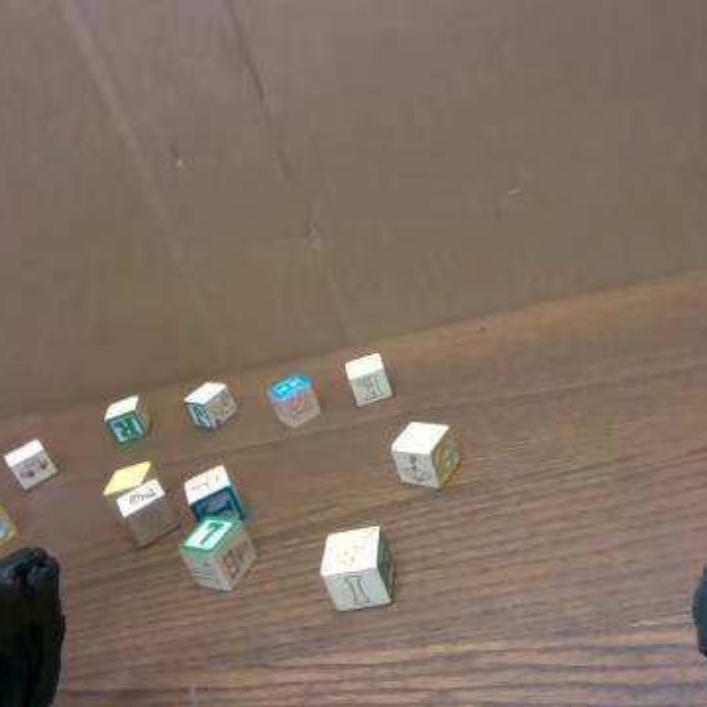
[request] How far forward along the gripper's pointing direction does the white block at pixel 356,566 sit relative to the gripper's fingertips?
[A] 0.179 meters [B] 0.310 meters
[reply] A
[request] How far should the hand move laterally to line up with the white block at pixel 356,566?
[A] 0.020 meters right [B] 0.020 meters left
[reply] B
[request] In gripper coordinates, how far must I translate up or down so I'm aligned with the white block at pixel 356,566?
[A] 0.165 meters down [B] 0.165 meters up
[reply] A
